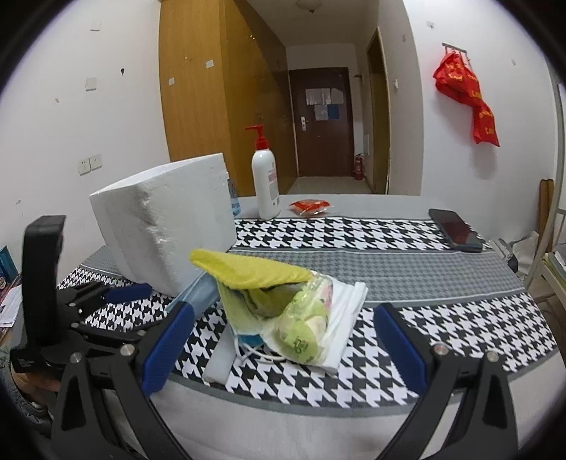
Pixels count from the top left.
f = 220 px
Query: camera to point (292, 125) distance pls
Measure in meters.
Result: 3.39
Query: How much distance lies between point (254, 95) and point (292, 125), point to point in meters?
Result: 1.86
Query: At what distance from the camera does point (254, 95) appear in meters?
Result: 1.69
